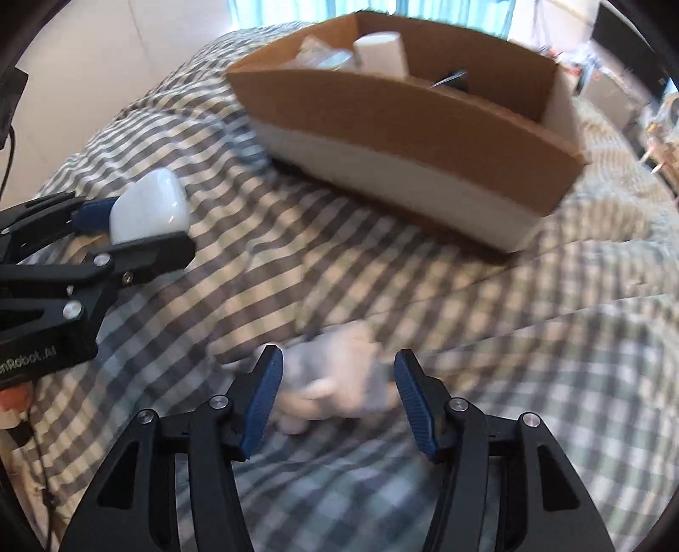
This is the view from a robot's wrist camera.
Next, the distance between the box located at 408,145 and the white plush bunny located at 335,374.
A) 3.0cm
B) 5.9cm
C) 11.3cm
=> C) 11.3cm
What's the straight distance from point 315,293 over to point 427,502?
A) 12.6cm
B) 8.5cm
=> A) 12.6cm
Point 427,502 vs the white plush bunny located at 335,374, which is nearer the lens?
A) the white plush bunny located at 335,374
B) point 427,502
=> B) point 427,502
